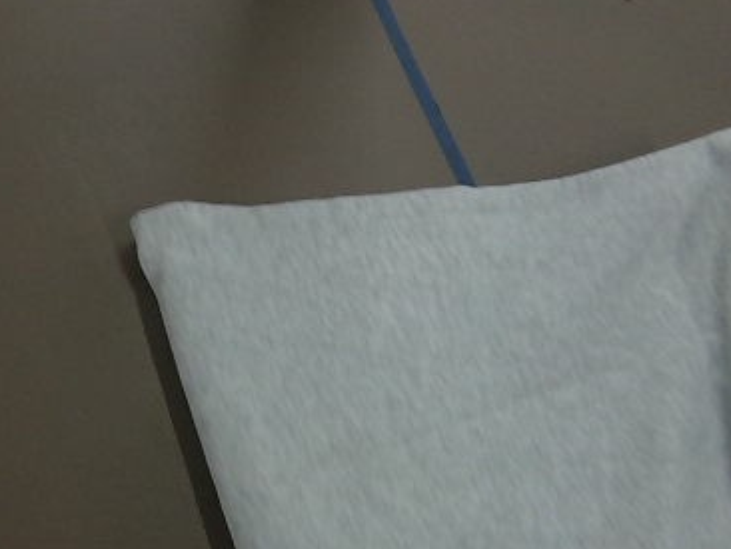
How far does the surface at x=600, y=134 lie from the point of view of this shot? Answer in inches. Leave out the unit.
20.6

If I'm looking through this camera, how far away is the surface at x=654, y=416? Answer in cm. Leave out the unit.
41.9

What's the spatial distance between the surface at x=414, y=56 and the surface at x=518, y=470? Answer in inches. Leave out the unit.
8.9

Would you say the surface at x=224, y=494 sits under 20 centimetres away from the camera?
No.

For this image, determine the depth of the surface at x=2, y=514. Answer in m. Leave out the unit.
0.284

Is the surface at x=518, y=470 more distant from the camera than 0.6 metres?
No.

